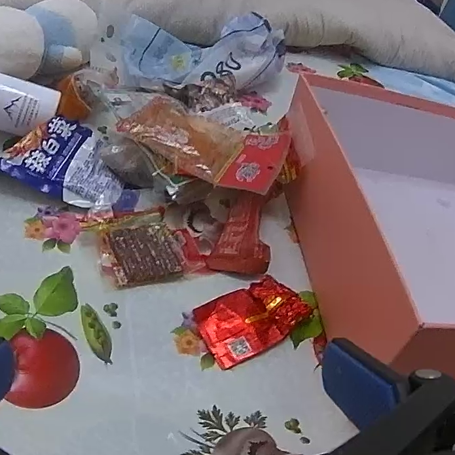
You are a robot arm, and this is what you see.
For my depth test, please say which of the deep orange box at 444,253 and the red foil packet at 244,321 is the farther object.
The deep orange box.
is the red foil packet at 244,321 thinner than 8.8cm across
Yep.
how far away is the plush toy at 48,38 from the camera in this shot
Approx. 562mm.
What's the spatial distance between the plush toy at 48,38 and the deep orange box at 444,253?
Approx. 542mm.
